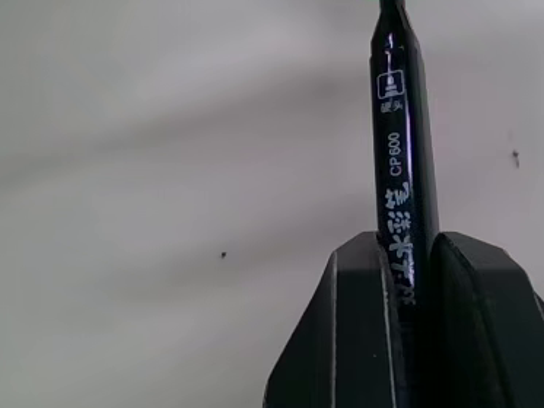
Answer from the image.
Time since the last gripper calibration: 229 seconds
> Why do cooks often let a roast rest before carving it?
Resting helps the meat hold on to its juices, so less runs out when it's cut.
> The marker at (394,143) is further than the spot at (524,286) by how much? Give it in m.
Roughly 0.030 meters
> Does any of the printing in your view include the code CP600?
Yes, CP600 is printed there in light lettering.
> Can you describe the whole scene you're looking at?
My dark gripper fingers are at the lower right, with a dark, glossy pen between them that has pale printing along its barrel. Behind it is a plain, pale greyish surface with soft shadows and a couple of small dark specks.
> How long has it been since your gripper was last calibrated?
229 seconds
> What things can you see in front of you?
A pen, black gripper fingers, a pale surface with dark specks
